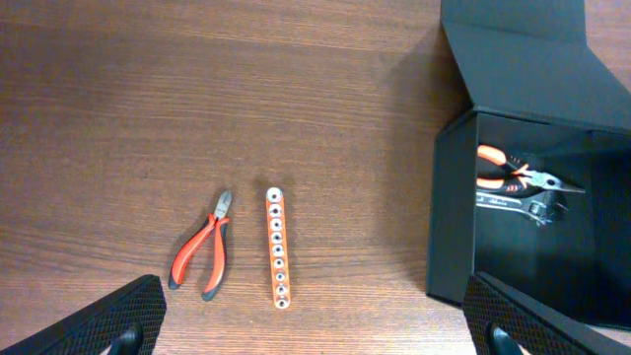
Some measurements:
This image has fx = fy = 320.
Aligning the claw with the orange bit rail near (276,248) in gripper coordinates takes 4.0 centimetres to the left and 13.4 centimetres down.
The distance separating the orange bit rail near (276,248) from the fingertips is 23.4 centimetres.
